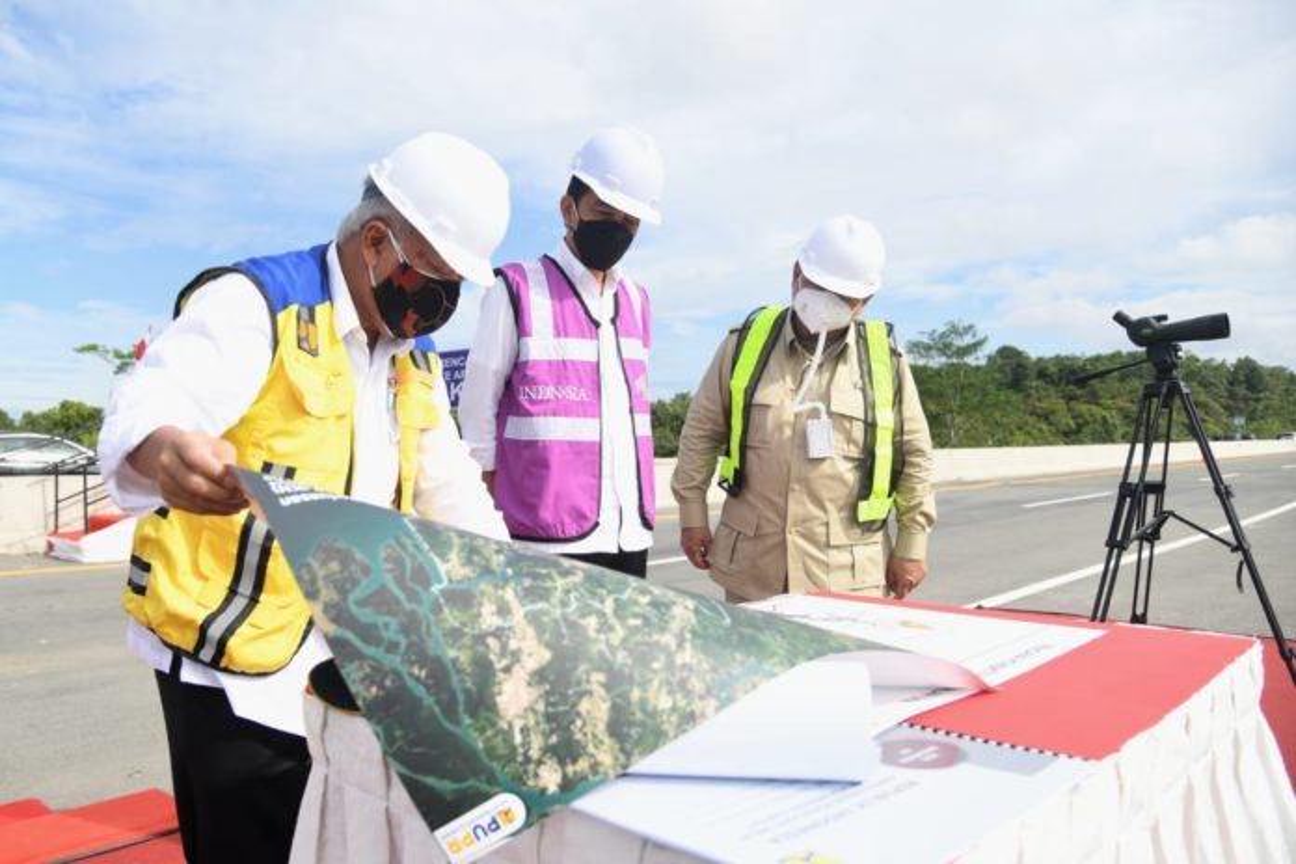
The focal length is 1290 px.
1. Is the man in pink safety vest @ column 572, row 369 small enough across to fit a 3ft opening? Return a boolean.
True
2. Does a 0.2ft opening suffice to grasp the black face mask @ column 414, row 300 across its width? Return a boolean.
False
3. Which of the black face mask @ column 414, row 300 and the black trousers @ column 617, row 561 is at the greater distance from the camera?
The black trousers.
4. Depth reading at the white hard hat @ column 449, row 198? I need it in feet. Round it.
~7ft.
